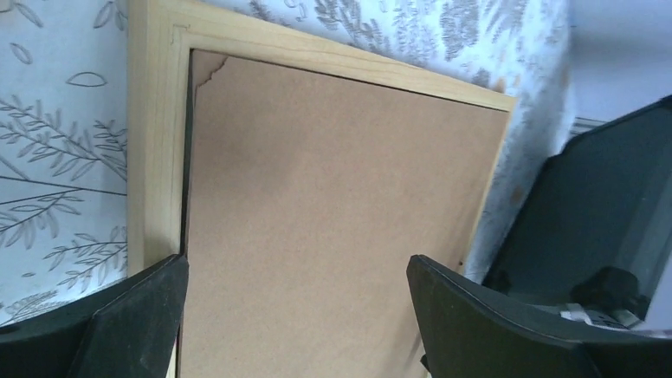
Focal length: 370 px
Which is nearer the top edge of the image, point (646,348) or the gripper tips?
the gripper tips
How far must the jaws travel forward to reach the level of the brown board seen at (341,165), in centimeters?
8.5
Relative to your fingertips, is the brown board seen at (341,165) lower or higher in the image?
higher
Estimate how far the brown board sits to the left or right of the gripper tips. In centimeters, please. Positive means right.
2.3
